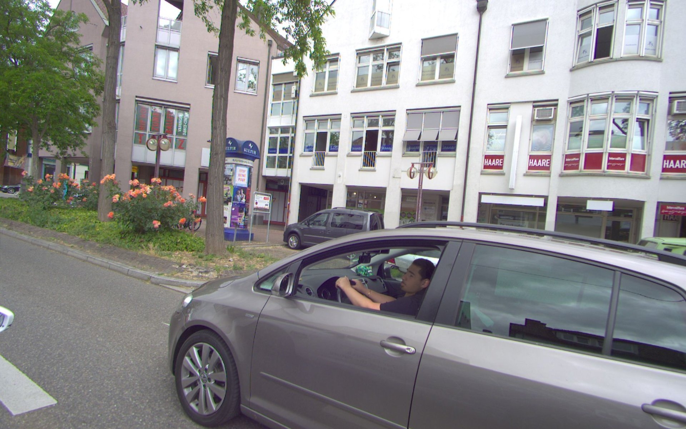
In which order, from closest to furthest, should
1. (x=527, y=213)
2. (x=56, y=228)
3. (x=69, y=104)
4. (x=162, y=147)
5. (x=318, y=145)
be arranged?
(x=56, y=228) → (x=69, y=104) → (x=162, y=147) → (x=527, y=213) → (x=318, y=145)

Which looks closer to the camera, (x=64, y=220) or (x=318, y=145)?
(x=64, y=220)

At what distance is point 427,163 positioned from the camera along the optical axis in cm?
1525

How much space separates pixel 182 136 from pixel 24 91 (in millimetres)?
11157

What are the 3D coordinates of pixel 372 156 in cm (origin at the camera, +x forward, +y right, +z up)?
(2278, 177, 422)

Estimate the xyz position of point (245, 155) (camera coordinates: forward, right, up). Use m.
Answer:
(14.75, -4.15, 2.75)

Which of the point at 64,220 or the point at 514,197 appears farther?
the point at 514,197

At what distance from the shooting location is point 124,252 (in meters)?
7.92

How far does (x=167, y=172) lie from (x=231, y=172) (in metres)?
14.0

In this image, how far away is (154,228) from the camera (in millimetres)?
8773

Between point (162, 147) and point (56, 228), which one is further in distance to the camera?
point (162, 147)

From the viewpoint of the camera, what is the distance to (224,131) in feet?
28.9

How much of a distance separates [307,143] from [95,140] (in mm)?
14527

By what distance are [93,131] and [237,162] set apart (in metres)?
15.6

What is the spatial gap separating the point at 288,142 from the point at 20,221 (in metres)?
16.8

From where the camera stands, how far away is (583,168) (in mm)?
13892

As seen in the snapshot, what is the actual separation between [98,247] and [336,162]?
44.0 ft

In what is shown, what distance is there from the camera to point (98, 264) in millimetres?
7399

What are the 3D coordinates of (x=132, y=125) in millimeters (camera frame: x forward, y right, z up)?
(22599, -13622, 6059)

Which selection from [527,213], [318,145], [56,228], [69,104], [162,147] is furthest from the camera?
[318,145]

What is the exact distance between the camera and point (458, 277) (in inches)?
87.5

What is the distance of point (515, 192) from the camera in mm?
15371

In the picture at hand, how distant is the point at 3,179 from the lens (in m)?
44.1
